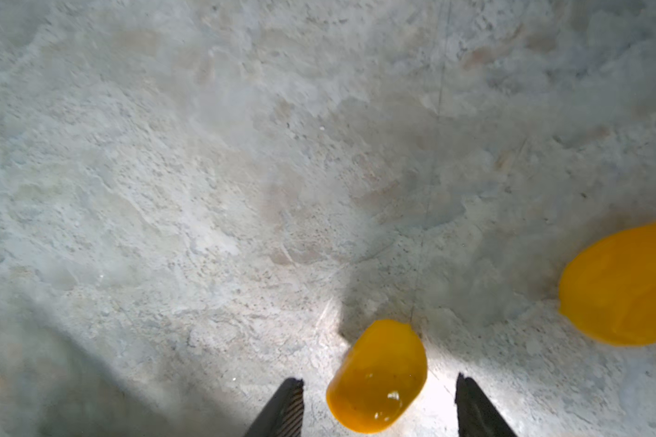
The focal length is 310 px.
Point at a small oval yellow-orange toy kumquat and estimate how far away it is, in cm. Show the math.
Location: (377, 382)
Edge pixels: (347, 354), (412, 401)
Size in the image = √((412 - 347)² + (401 - 354)²) = 80 px
Physical size ≈ 2.4 cm
Distance = focal length × physical size / size in the image = 310 × 2.4 / 80 = 9.3 cm
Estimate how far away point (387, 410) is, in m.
0.094
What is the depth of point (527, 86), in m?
0.093
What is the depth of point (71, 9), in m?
0.121
